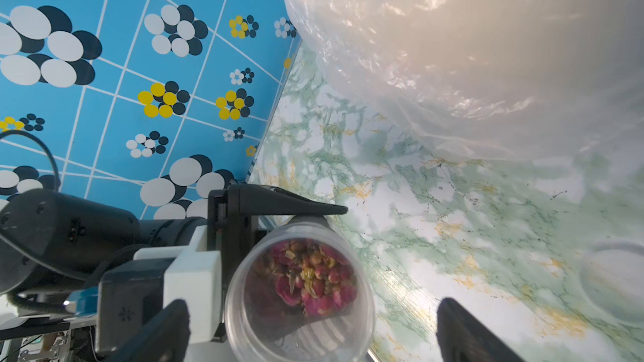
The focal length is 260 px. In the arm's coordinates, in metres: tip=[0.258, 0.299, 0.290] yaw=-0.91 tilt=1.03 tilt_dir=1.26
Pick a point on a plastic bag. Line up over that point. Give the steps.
Plastic bag: pixel (498, 44)
Where the gripper would land: (362, 303)
Offset right in the picture ≈ 0.070 m
Offset up in the picture ≈ 0.092 m
Picture right, in the arm's axes = (cos(yaw), sin(yaw)) = (cos(-0.91), sin(-0.91)) = (0.614, -0.790)
Picture up, in the arm's axes = (-sin(yaw), cos(yaw)) = (0.790, 0.614)
Move = offset right × picture right + offset up × picture up = 0.070 × (0.614, -0.790) + 0.092 × (0.790, 0.614) = (0.116, 0.001) m
Goal = tip + move = (0.258, 0.299) + (0.116, 0.001) = (0.374, 0.300) m
Distance to move = √(0.116² + 0.001²) = 0.116 m
Lined up before moving (within 0.02 m)? 0.116 ≥ 0.02, so no
